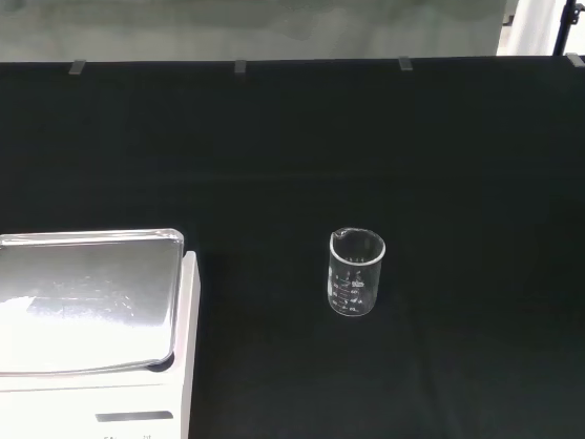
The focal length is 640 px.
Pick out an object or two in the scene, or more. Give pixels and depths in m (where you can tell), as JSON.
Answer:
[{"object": "scale", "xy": [70, 323], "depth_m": 0.539}, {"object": "beaker", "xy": [355, 271]}]

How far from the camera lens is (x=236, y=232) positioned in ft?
2.41

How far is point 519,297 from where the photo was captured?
66.5 cm

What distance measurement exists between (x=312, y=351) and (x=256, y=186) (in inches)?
10.11

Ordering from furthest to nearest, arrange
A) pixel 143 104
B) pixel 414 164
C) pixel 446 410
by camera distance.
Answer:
pixel 143 104
pixel 414 164
pixel 446 410

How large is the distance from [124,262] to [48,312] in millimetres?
80

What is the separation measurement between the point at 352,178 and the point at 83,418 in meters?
0.44

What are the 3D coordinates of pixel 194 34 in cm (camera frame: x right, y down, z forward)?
(-16.5, -31.3, 107.7)

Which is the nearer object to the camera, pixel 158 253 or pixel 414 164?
pixel 158 253

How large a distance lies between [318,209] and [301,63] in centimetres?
36.3

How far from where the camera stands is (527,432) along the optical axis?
0.55 m

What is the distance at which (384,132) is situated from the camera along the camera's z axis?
88.6 centimetres

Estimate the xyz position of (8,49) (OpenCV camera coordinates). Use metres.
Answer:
(-0.473, -0.284, 1.069)

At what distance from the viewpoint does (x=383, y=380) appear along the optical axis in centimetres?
58.8

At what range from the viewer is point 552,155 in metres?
0.85

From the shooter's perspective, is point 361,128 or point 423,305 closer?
point 423,305

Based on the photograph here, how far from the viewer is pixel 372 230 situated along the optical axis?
738mm

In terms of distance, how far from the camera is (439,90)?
3.184ft
